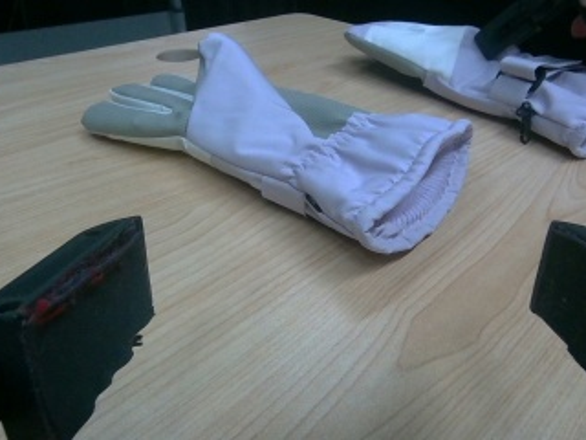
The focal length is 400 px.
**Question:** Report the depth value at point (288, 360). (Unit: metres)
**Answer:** I'd estimate 0.141 metres.

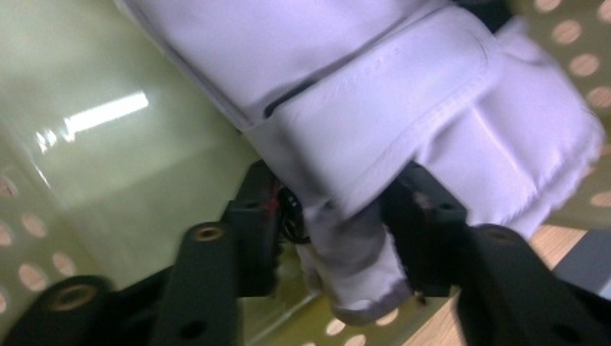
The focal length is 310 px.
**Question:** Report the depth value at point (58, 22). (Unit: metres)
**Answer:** I'd estimate 0.117 metres.

